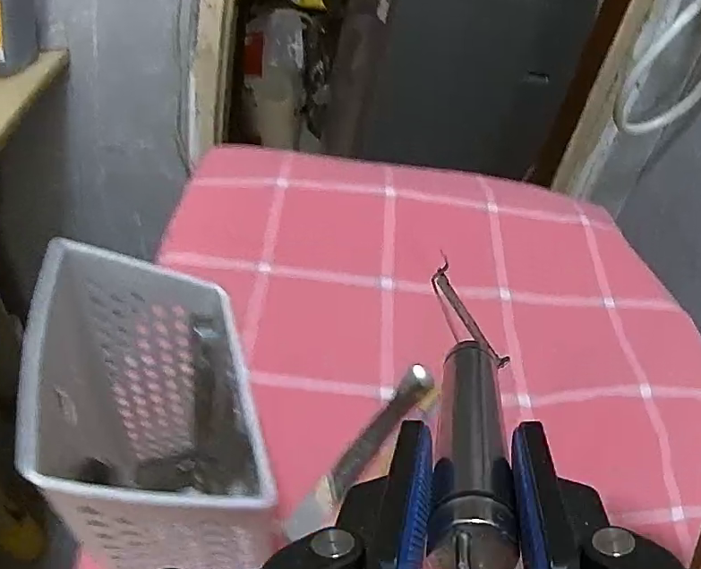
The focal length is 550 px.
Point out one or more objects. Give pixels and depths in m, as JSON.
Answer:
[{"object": "pink checked table", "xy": [560, 301], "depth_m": 0.465}, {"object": "white perforated utensil basket", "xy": [140, 390], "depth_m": 0.271}, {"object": "knife", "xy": [363, 444], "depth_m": 0.352}, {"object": "dark cabinet", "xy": [462, 59], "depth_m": 1.193}, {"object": "steel-handled peeler", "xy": [471, 435], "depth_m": 0.112}]

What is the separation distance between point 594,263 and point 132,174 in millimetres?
763

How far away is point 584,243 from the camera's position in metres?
0.517

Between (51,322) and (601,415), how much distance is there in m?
0.365

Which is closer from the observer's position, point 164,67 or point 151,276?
point 151,276

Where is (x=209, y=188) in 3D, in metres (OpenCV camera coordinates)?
(-0.139, -0.091, 0.517)

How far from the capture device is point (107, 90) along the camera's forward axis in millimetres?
786

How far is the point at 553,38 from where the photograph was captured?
46.21 inches

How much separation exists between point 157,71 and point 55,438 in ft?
2.470

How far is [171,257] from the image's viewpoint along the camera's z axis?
0.453m

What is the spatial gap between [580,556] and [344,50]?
64.41 inches

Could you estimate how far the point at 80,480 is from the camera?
18.2cm

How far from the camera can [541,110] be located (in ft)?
4.325

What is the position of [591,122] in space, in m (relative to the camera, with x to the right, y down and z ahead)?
(0.450, -0.318, 0.950)

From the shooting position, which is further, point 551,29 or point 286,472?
point 551,29

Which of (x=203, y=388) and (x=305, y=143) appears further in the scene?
(x=305, y=143)

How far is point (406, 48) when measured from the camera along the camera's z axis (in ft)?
3.795

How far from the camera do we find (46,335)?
17.9 centimetres
